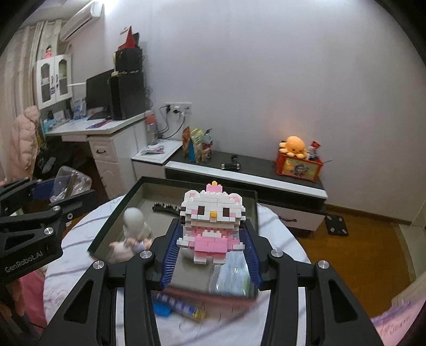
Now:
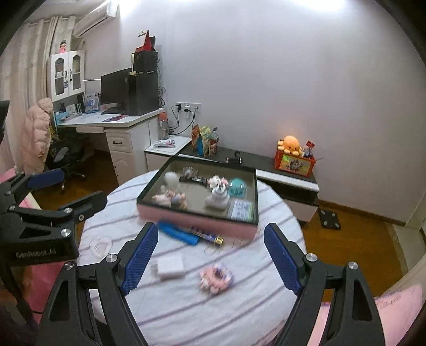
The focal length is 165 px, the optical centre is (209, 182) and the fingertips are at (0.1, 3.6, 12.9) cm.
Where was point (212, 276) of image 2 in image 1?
out of view
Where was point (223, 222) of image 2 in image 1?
[204, 295]
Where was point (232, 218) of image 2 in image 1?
[217, 291]
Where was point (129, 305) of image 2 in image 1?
out of view
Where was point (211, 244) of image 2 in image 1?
[189, 319]
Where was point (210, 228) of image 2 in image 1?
[187, 297]
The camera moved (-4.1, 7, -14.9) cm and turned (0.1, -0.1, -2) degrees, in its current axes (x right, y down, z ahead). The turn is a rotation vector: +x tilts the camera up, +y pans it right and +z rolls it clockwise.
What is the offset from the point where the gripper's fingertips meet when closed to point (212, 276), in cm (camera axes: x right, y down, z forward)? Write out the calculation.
Same point in image 1: out of view, so can't triangulate
Estimated depth ≈ 25.3 cm
Right of the camera ≈ 0.5 cm
Down from the camera ≈ 16.3 cm
Offset = (right, down, depth) - fingertips = (0.5, 16.3, 25.3) - (0.1, 3.6, 12.9) = (0.4, 12.7, 12.4) cm
Between the fingers? no
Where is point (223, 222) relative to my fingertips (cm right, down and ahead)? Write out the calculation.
Same point in image 1: (204, 295)
Lens distortion: too large to triangulate
Estimated depth ≈ 33.0 cm
Right of the camera ≈ 2.8 cm
Down from the camera ≈ 8.2 cm
Offset = (right, down, depth) - fingertips = (2.8, 8.2, 33.0) - (0.1, 3.6, 12.9) = (2.7, 4.6, 20.1) cm
Between the fingers? no
